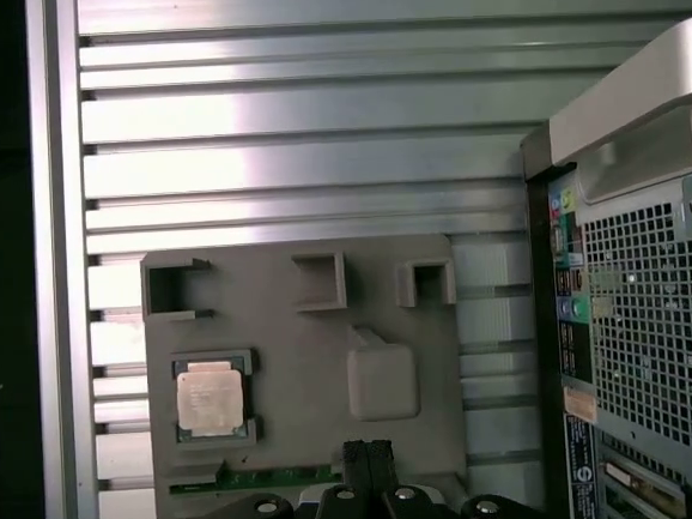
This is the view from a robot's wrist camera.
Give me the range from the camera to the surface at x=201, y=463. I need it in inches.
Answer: Roughly 12.6 inches.
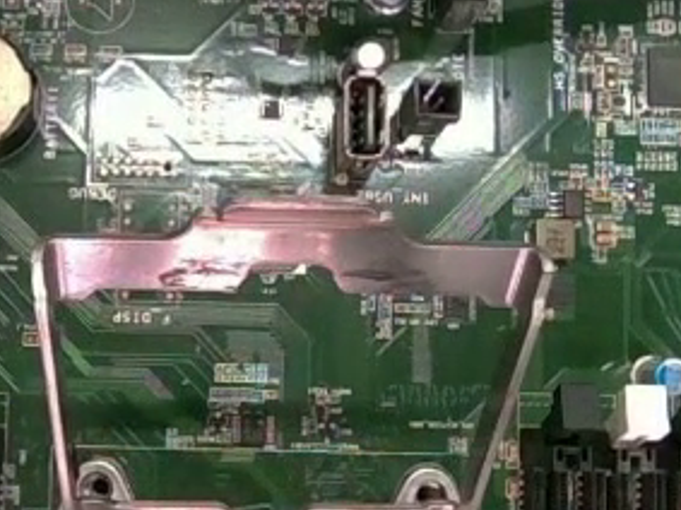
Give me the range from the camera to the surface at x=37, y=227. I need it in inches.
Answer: Roughly 6.3 inches.
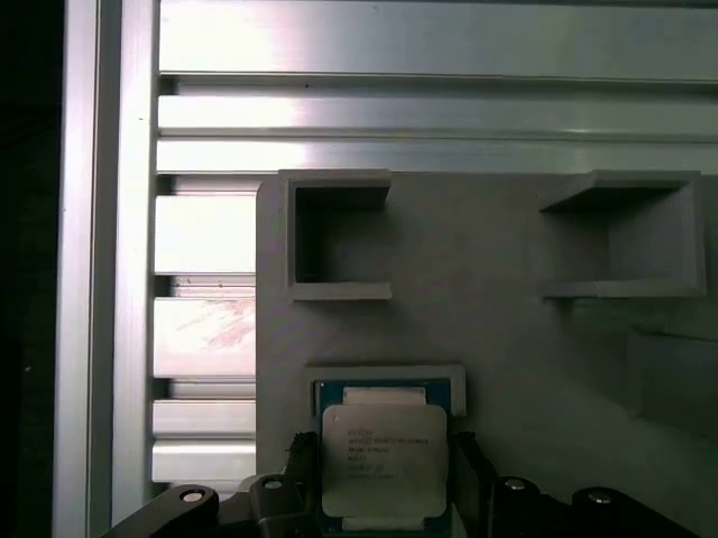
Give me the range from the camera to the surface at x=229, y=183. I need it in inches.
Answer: Roughly 6.9 inches.
